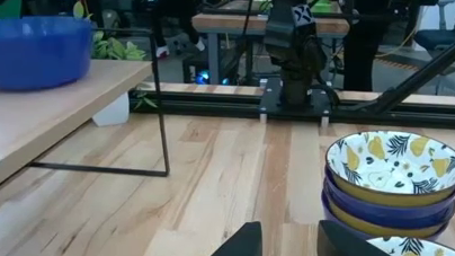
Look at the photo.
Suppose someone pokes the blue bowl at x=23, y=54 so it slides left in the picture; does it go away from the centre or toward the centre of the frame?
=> away from the centre
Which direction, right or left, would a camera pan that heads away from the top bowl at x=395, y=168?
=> left
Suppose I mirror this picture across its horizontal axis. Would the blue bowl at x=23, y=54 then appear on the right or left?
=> left
